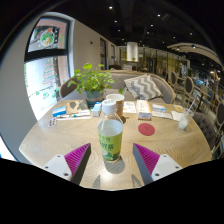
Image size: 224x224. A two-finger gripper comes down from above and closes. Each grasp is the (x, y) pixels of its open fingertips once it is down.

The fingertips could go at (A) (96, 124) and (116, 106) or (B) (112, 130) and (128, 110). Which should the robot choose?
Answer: A

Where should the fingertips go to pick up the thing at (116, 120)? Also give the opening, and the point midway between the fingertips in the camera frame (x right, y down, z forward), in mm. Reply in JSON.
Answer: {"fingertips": [[93, 117], [126, 114]], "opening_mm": 71, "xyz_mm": [-5, 9, 185]}

